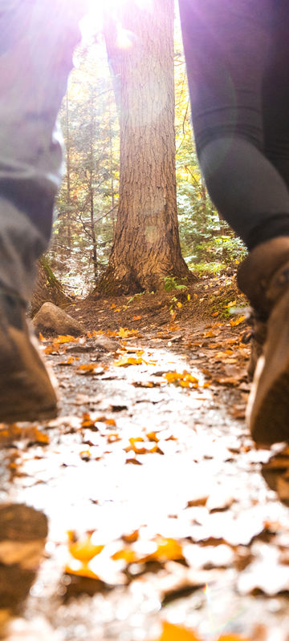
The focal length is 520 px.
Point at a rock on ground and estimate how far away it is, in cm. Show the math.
Pixel: (56, 322)
Opposite edges: (34, 316), (84, 330)
Apparent size = sqrt((84 - 34)^2 + (330 - 316)^2) = 52 px
Actual size ≈ 35.0 cm
Distance from the camera = focal length * actual size / apparent size = 520 * 35.0 / 52 = 350.0 cm
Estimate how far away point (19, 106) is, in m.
1.77
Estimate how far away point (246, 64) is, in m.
1.86
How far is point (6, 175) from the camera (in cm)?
176.7
